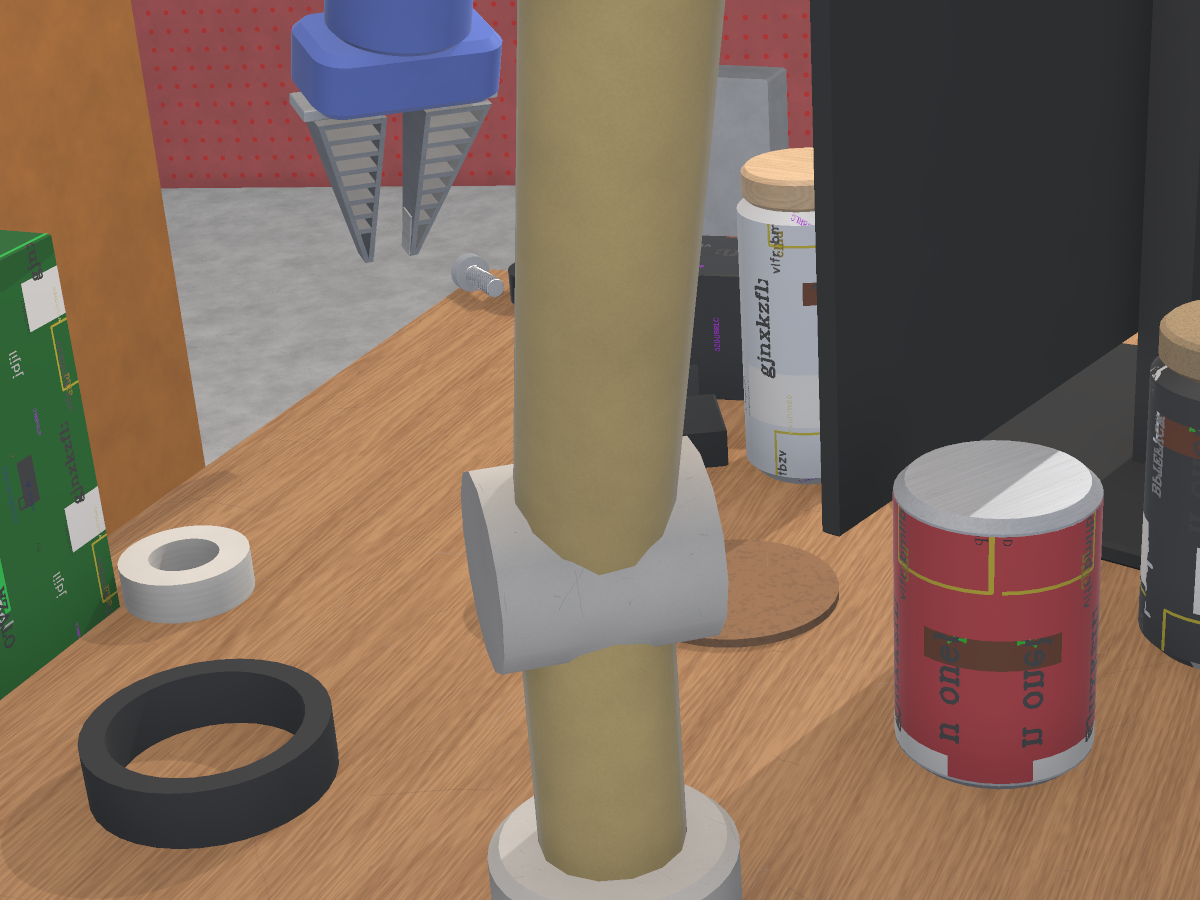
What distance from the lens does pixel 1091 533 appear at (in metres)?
0.709

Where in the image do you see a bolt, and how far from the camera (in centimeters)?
(475, 275), 125.5 centimeters

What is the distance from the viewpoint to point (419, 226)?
1.054 metres

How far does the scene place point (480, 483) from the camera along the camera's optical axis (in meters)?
0.605

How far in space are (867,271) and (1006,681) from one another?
156mm

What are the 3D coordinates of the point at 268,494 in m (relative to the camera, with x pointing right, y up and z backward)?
(-0.166, -0.022, -1.017)

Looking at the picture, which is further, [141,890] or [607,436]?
[141,890]

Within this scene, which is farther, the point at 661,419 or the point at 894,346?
the point at 894,346

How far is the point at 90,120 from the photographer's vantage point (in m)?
2.307

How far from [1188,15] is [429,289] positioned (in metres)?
2.748

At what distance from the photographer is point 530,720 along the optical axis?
2.111ft

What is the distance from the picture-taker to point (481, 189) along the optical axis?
408.8 cm

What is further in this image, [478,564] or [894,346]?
[894,346]

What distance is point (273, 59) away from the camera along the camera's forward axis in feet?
13.396

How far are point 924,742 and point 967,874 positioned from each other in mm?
62

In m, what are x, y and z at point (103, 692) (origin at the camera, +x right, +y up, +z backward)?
(-0.207, -0.101, -0.848)

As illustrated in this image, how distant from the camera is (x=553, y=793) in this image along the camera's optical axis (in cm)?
64.3

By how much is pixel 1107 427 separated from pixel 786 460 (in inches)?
6.39
